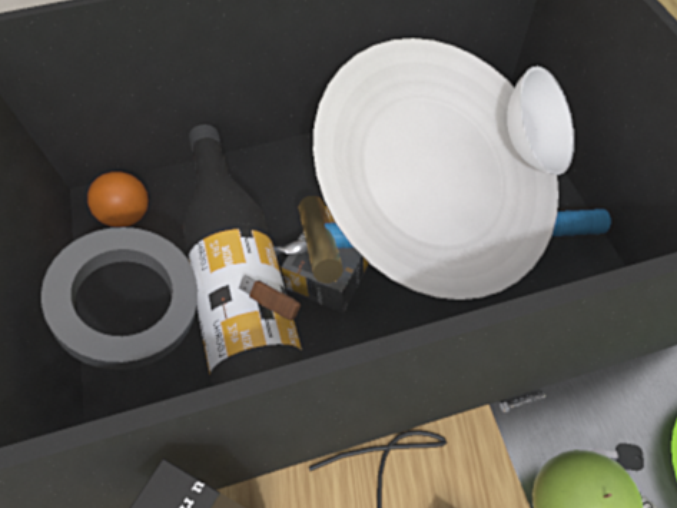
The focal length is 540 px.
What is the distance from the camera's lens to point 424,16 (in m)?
0.600

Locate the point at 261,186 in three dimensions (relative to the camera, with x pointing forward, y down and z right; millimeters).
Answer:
(653, -80, -92)

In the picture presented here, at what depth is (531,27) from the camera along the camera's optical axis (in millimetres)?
647

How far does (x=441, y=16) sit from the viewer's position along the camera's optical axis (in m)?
0.606

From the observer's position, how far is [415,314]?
22.03 inches

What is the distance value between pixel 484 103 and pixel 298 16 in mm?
208

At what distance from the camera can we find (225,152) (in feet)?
2.241

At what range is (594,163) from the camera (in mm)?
592

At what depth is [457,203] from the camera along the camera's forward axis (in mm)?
518

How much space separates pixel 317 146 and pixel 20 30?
11.26 inches

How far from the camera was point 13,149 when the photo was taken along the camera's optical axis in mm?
530

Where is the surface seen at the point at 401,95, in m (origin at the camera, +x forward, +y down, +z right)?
(0.525, -0.152, 0.061)

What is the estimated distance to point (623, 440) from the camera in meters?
0.489

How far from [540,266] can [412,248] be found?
18.3cm

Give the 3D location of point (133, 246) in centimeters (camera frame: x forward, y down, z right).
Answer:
(45.5, -0.6, -17.1)
